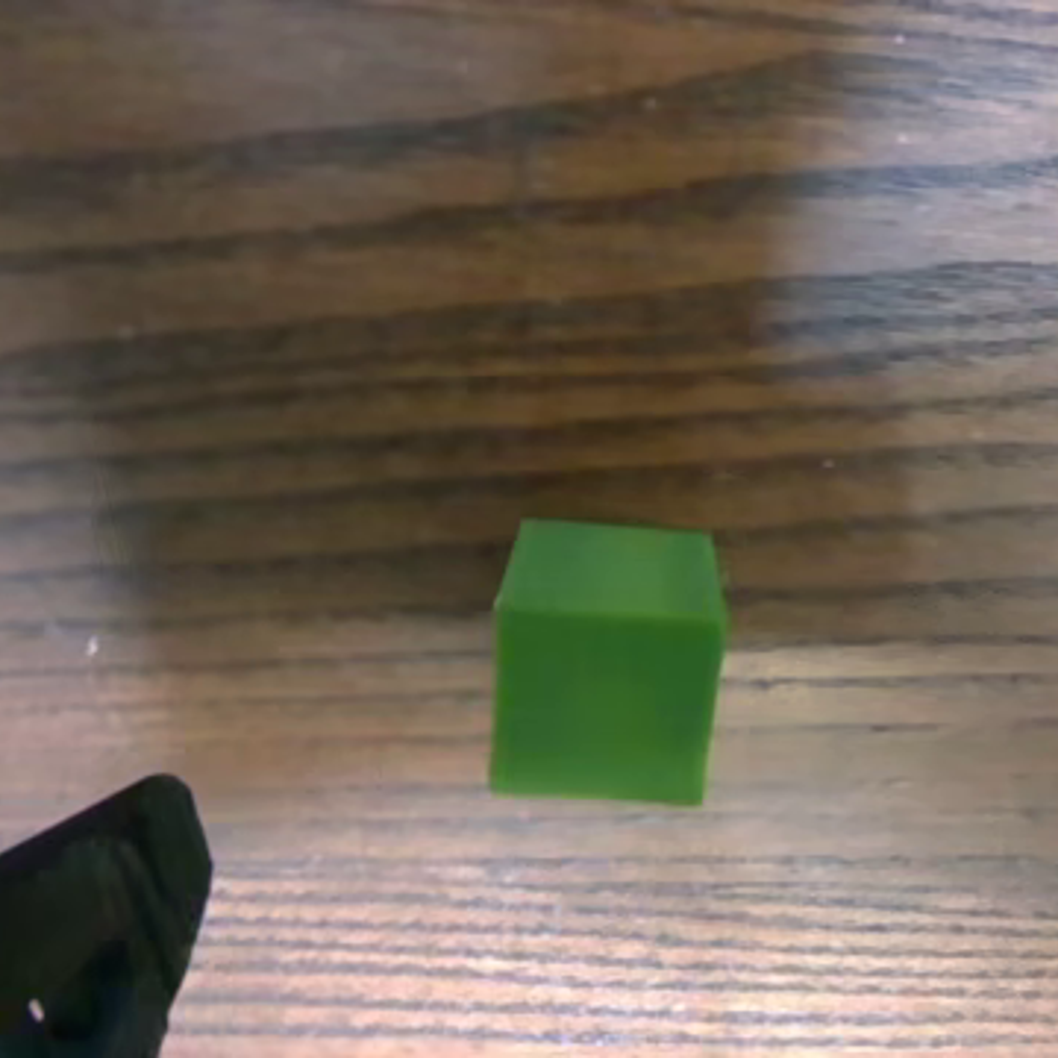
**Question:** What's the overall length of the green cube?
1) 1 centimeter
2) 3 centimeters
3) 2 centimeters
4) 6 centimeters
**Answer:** 2

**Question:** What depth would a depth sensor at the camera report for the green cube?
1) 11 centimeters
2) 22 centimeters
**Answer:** 1

